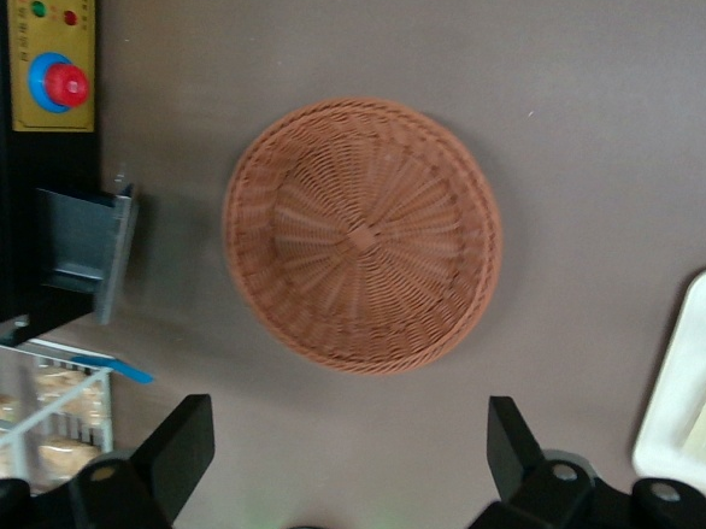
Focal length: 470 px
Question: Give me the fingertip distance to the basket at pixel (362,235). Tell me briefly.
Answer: The straight-line distance between the gripper tips and the basket at pixel (362,235) is 36 centimetres.

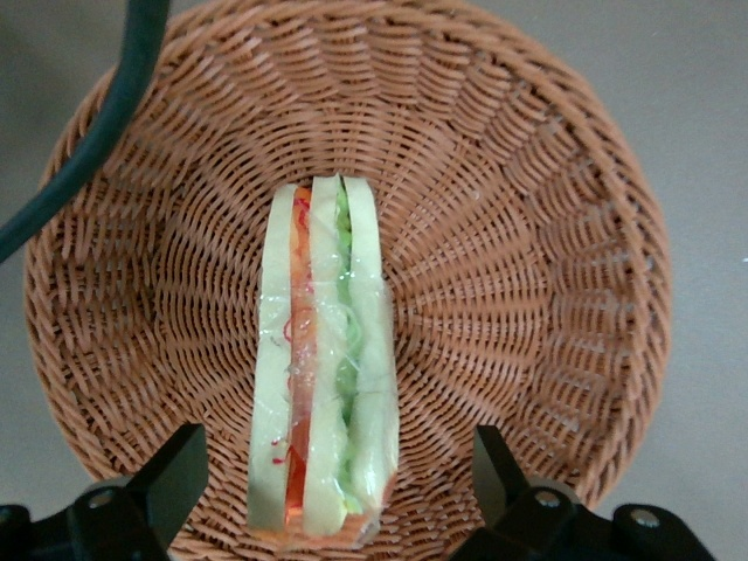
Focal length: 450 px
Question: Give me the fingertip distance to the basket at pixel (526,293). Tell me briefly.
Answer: The straight-line distance between the gripper tips and the basket at pixel (526,293) is 12 centimetres.

